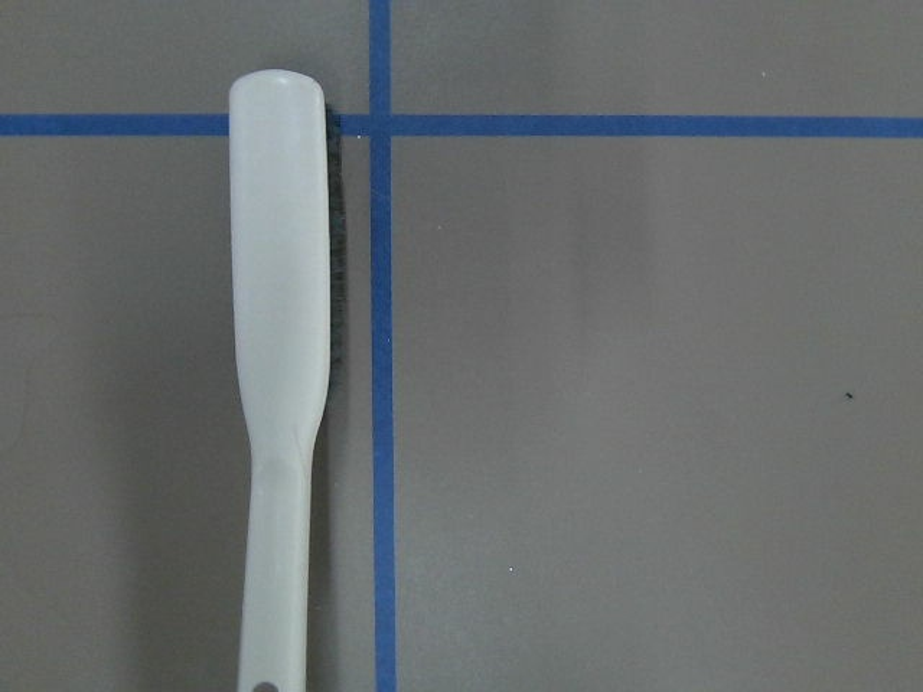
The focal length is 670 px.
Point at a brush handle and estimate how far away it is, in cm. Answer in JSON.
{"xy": [280, 229], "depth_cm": 28.6}
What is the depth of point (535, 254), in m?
0.324
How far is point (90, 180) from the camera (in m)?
0.313
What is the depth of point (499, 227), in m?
0.322
